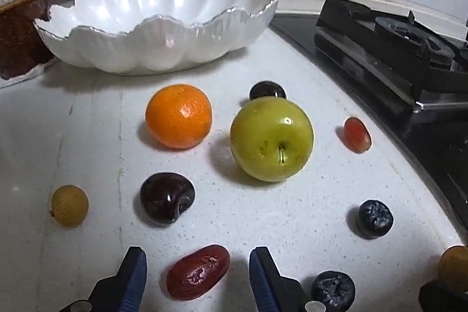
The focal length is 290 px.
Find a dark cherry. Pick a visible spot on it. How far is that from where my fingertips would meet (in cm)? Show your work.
Where the fingertips would meet: pixel (196, 255), depth: about 13.1 cm
Dark cherry: pixel (168, 194), depth: about 14.4 cm
Forward = object depth - fingertip depth = 14.4 - 13.1 = 1.3 cm
Right of the fingertips: about -1.4 cm
Down from the fingertips: about -2.7 cm
Distance = sqrt(forward^2 + right^2 + down^2) = sqrt(1.3^2 + (-1.4)^2 + (-2.7)^2) = 3.3 cm
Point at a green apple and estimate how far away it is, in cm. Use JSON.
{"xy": [271, 135], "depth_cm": 14.5}
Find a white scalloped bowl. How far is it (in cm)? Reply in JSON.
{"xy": [160, 25], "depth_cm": 19.3}
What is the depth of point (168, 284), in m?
0.121
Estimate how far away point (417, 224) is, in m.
0.141
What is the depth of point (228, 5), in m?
0.358
